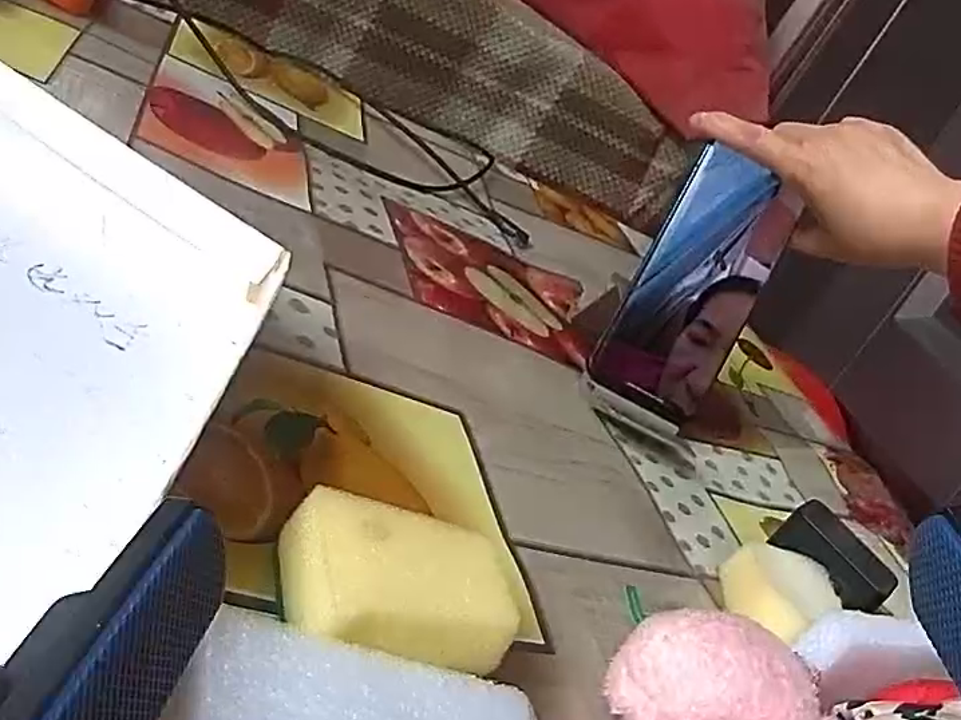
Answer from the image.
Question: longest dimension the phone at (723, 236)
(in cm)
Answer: It's 15.9 centimeters long.

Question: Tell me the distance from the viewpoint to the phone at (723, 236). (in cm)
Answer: Estimated at 45.3 centimeters.

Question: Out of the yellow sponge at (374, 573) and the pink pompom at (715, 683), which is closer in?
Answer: The yellow sponge.

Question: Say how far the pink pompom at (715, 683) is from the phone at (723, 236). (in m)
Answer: Roughly 0.277 meters in a straight line.

